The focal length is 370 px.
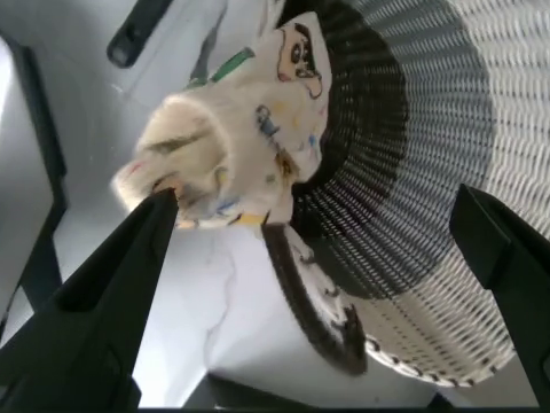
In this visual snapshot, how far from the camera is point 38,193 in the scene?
1.190 ft

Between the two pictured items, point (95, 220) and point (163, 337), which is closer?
point (95, 220)

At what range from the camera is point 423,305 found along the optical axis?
0.481 m

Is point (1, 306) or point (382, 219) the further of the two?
point (382, 219)

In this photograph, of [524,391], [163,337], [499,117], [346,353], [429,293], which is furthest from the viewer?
[524,391]

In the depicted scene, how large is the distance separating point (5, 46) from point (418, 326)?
50.4 centimetres

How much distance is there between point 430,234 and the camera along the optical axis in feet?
1.721

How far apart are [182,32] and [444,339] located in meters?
0.567

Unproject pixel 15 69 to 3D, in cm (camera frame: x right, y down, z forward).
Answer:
(-21.5, -11.4, 31.1)

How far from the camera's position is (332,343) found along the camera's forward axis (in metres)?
0.196

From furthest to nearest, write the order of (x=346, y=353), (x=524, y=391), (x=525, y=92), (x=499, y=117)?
(x=524, y=391), (x=499, y=117), (x=525, y=92), (x=346, y=353)

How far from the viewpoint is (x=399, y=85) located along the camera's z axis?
0.552m

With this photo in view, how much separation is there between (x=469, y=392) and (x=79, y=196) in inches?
38.25

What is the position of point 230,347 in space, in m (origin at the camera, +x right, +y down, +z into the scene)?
(-0.093, 0.297, 0.789)

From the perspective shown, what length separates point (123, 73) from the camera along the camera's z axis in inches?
22.30

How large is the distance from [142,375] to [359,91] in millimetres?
677

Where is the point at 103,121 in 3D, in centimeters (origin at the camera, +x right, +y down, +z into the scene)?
(-26.3, -13.1, 57.7)

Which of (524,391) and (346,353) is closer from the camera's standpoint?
(346,353)

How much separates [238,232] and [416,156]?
0.346m

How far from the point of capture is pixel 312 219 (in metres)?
0.655

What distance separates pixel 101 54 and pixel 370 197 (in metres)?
0.475

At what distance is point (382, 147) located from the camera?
61.8 centimetres

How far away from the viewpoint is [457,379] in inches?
14.72
